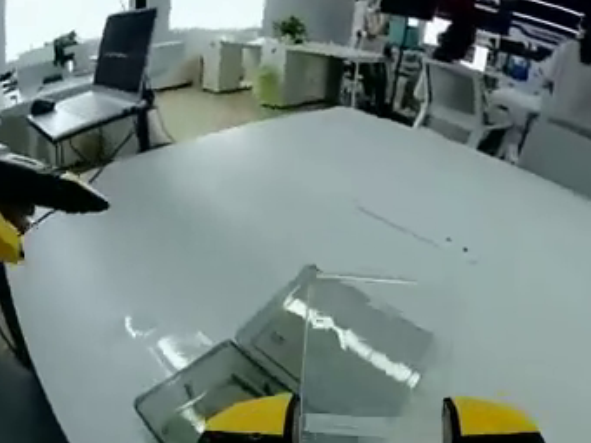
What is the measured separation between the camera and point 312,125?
1.103 metres

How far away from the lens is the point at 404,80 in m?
4.029

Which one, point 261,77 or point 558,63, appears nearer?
point 558,63

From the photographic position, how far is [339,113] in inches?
49.62

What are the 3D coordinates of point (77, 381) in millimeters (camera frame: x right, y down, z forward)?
(-243, 163, 316)

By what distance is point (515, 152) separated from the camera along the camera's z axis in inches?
73.62

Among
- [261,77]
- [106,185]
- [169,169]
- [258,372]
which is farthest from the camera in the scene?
[261,77]

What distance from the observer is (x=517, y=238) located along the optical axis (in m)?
0.606

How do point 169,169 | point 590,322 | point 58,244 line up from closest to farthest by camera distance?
1. point 590,322
2. point 58,244
3. point 169,169

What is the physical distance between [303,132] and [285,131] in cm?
5.1

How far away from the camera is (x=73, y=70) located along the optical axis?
228.8 centimetres

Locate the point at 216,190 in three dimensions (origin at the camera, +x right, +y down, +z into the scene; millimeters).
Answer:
(-153, -60, 693)

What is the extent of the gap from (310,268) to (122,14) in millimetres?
950

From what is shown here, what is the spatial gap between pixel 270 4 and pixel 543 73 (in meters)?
4.302

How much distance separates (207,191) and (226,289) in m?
0.276

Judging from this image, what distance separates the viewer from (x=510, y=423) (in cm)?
7.4

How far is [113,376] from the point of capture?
0.330 metres

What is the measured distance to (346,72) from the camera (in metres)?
4.353

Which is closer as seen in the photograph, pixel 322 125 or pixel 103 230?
pixel 103 230

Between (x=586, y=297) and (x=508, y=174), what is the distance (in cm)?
54.0

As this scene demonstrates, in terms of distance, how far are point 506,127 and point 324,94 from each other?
2734 mm

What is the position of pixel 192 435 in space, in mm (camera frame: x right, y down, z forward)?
(-102, 190, 284)

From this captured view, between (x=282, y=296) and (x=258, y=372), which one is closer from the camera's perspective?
(x=258, y=372)
